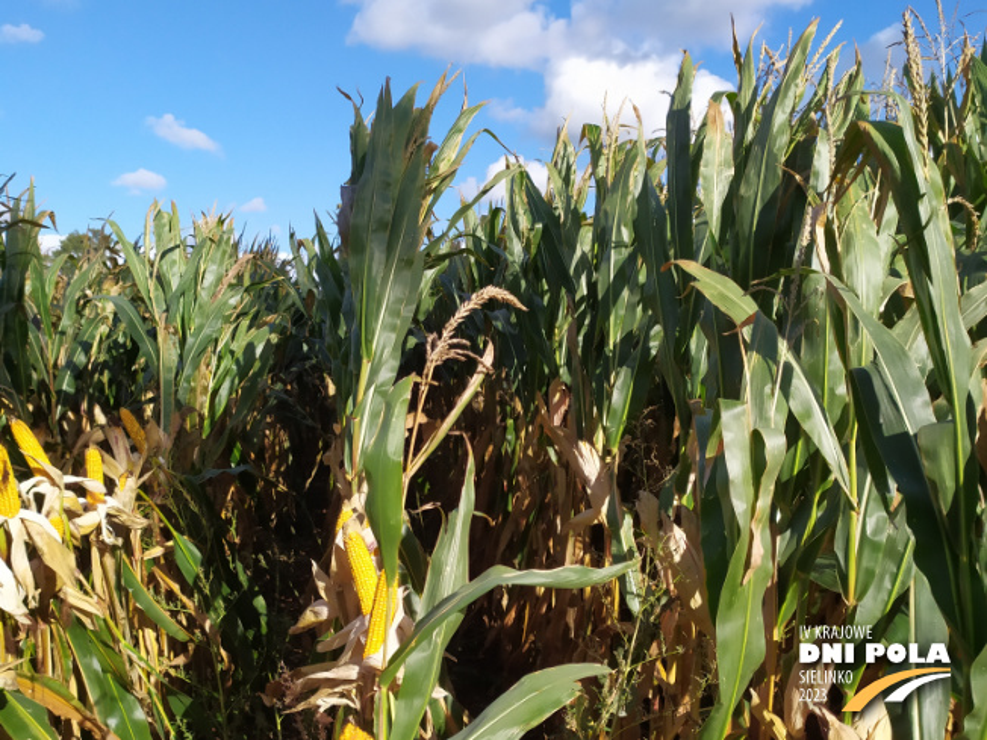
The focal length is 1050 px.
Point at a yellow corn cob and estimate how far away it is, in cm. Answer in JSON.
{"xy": [362, 569], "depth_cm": 185.7}
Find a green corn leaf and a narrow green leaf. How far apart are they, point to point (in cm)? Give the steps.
Green corn leaf: at (386, 239), depth ≈ 211.0 cm
Narrow green leaf: at (492, 583), depth ≈ 169.5 cm
Gap across the image ≈ 64.1 cm
Depth gap = 211.0 − 169.5 = 41.5 cm
Distance = √(gap across the image² + depth gap²) = √(64.1² + 41.5²) = 76.4 cm
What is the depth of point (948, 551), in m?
1.678
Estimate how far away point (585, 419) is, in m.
2.709
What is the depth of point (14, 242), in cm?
276.9
